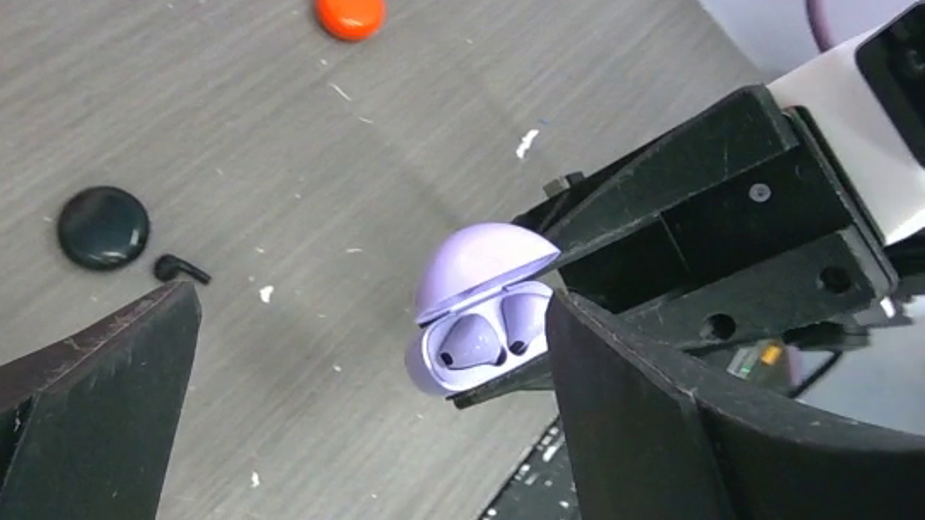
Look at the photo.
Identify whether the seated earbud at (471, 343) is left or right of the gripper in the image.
right
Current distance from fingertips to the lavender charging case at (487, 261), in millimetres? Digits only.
39
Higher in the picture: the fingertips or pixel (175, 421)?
the fingertips
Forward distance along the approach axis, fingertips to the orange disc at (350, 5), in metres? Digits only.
0.331
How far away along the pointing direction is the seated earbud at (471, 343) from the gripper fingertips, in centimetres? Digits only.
0.6
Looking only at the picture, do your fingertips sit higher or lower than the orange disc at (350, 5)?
lower
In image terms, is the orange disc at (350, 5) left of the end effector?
yes
